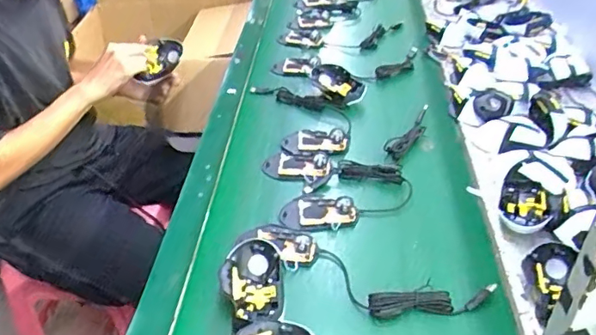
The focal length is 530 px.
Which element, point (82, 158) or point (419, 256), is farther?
point (82, 158)

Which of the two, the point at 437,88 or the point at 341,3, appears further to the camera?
the point at 341,3

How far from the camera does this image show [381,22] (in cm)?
125.9

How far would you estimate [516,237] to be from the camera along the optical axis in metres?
0.700

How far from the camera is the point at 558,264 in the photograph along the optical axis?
25.50 inches

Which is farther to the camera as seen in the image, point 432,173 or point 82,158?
point 82,158

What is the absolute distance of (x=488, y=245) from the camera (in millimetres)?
708

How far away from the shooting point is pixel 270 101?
39.98 inches

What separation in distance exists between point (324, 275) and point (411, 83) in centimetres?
48.7

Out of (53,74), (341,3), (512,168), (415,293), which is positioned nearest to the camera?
(415,293)

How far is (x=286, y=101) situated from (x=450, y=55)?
1.205 feet

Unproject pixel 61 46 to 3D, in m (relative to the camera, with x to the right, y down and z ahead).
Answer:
(-0.478, -0.244, 1.069)

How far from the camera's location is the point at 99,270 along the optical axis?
0.993 meters

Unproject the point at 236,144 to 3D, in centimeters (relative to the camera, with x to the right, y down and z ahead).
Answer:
(-10.4, -3.9, 89.9)

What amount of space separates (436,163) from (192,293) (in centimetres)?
42.4

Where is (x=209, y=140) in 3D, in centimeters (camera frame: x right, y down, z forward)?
(-15.8, -4.8, 94.2)

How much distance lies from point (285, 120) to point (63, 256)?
1.586 feet

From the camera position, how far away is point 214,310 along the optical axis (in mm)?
626

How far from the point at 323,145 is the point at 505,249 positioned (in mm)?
321

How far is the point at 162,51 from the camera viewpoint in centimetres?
106.1

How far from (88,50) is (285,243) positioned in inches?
45.09

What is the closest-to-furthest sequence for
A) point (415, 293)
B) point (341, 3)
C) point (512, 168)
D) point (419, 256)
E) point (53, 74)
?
point (415, 293) → point (419, 256) → point (512, 168) → point (53, 74) → point (341, 3)

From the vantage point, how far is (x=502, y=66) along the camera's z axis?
1.059 m
